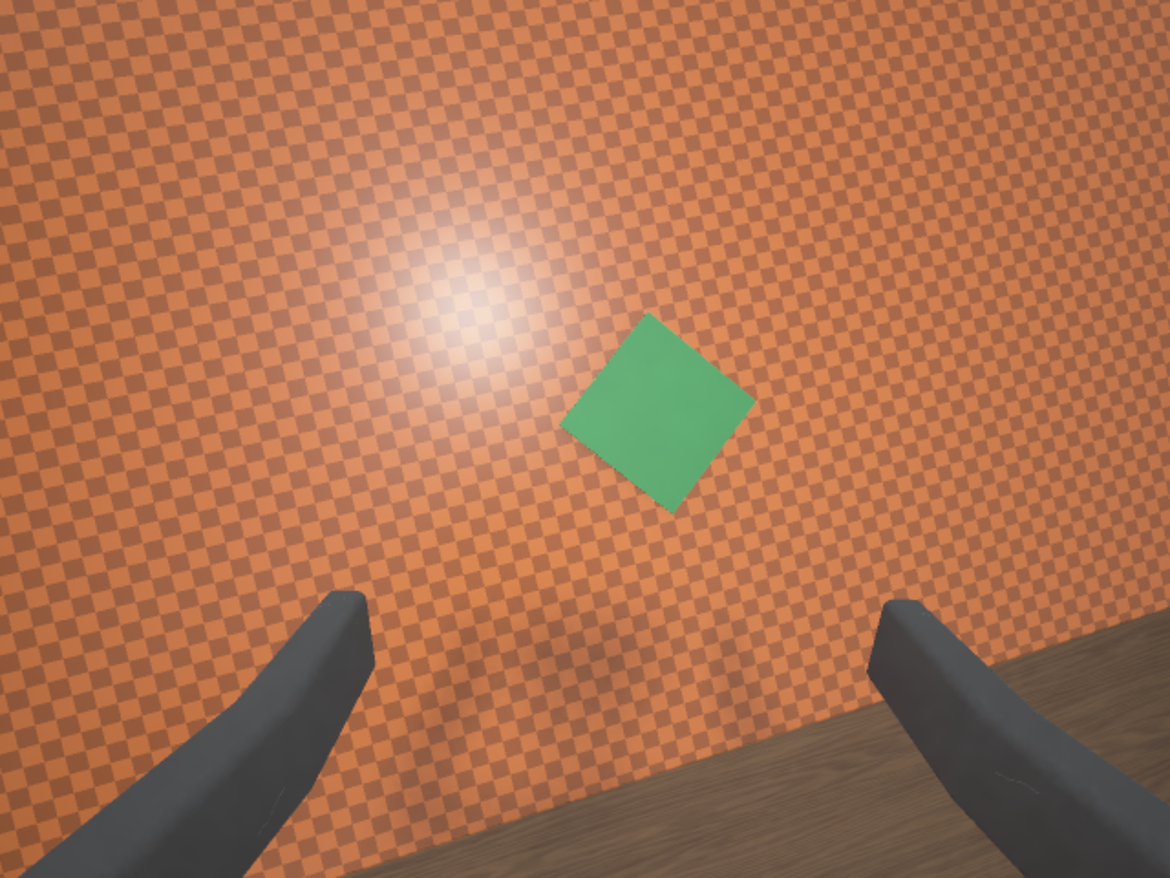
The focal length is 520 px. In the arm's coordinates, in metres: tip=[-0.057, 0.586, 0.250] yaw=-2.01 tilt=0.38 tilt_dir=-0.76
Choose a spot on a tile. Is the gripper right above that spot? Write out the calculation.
Tile: at (659, 412)
Where the gripper would land: (562, 527)
Error right in the picture ≈ 0.049 m
Error up in the picture ≈ 0.060 m
Picture right, in the arm's axes = (cos(yaw), sin(yaw)) = (cos(-2.01), sin(-2.01)) = (-0.425, -0.905)
Picture up, in the arm's axes = (-sin(yaw), cos(yaw)) = (0.905, -0.425)
Move = error right × picture right + error up × picture up = 0.049 × (-0.425, -0.905) + 0.060 × (0.905, -0.425) = (0.033, -0.070) m
Goal = tip + move = (-0.057, 0.586) + (0.033, -0.070) = (-0.024, 0.516) m
Distance to move = √(0.033² + (-0.070)²) = 0.077 m
Lined up (within 0.02 m)? 0.077 ≥ 0.02, so no
